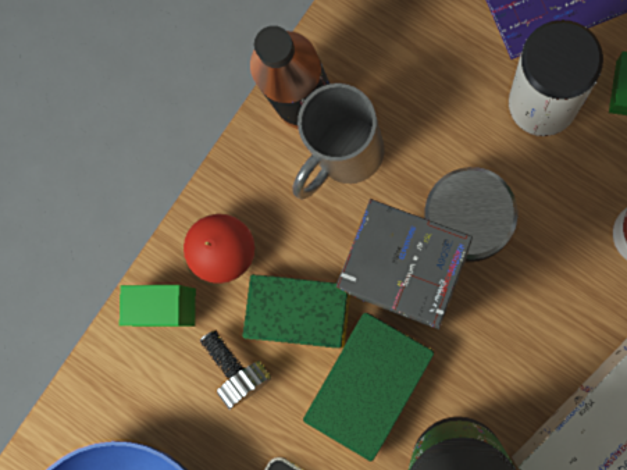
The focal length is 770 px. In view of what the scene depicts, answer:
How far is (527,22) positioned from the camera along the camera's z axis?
0.734 m

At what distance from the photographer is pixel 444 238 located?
1.751ft

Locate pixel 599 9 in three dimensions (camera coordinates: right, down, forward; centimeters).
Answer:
(27.3, -21.6, 72.4)

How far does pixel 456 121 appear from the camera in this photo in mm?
742

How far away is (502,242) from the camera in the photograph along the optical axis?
2.252 feet

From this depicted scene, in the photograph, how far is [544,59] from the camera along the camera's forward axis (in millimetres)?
614

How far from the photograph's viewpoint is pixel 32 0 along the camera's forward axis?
6.187ft

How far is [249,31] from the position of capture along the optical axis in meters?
1.793

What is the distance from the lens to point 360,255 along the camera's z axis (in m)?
0.542

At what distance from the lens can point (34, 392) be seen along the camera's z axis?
1.762 metres
